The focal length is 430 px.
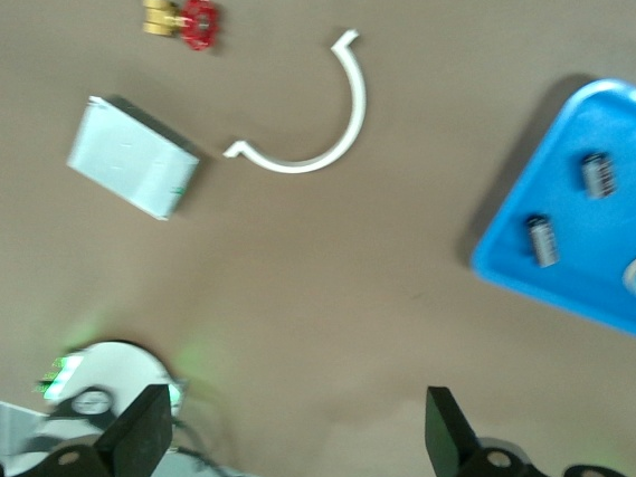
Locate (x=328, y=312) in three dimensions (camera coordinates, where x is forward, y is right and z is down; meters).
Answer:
(0.636, 0.015, 0.109)

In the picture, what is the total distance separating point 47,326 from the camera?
2.286ft

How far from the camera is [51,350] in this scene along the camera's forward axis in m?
0.719

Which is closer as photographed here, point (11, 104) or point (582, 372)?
point (11, 104)

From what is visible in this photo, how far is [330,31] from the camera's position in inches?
18.50

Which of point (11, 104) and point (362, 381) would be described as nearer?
point (11, 104)

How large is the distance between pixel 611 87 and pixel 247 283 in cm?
49.6

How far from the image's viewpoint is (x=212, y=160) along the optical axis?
547mm

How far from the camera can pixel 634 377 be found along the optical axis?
645 mm

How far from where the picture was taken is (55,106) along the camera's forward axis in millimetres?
535

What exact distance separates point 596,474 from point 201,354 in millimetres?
665

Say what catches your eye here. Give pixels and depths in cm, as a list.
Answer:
- box (133,158): 51.5 cm

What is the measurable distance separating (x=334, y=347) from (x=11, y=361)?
0.555 metres

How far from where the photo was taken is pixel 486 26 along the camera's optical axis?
0.454 m

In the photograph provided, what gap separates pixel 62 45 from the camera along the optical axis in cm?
50.2

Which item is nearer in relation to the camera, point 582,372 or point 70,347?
point 582,372

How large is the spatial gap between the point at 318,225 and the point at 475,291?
239 millimetres

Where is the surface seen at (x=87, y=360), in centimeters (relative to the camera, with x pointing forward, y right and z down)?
(68.3, -36.4, 19.3)
